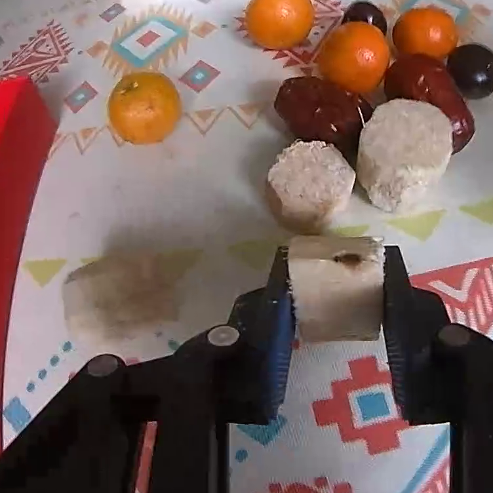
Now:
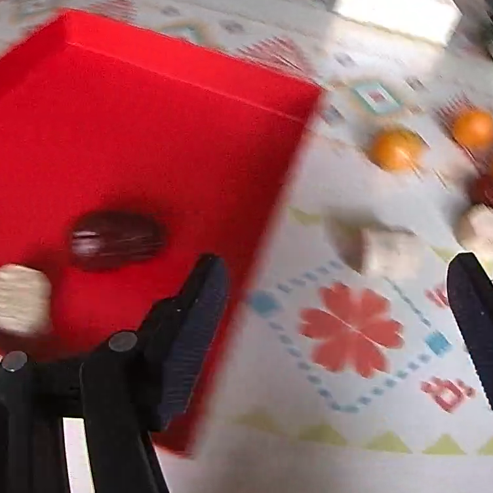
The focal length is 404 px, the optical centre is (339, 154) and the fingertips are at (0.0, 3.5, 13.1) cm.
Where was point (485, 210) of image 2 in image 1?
[292, 148]
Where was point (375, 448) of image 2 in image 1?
out of view
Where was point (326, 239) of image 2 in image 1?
[62, 295]
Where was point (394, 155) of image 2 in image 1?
[128, 120]
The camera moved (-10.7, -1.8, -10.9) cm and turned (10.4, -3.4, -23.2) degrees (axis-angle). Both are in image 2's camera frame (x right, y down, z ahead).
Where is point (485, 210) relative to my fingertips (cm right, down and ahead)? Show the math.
Same point in image 1: (292, 148)
Lens distortion: small
With the camera's turn undone = (292, 148) rotated by (-10.4, 3.4, 23.2) degrees = (307, 206)
Disparity in x = 307 - 485 = -178 px
Pixels from centre = 307 - 339 = -32 px
Depth = (focal length · move right - pixels from centre · move ahead) / disparity = (404 · (-10.7) - (-32) · (-10.9)) / (-178) = (-4322.8 - 348.8) / (-178) = -4671.6 / (-178) = 26.2 cm
Right of the camera ≈ 10.0 cm
Down from the camera ≈ 3.9 cm
From the fingertips = (right, down, depth) - fingertips = (10.0, 3.9, 26.2) - (0.0, 3.5, 13.1) = (10.0, 0.4, 13.1) cm
Between the fingers? no
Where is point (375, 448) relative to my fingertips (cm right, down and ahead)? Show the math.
Same point in image 1: out of view, so can't triangulate
Estimated depth ≈ 15.0 cm
Right of the camera ≈ 1.7 cm
Down from the camera ≈ 13.6 cm
From the fingertips = (right, down, depth) - fingertips = (1.7, 13.6, 15.0) - (0.0, 3.5, 13.1) = (1.7, 10.1, 1.9) cm
Between the fingers? no
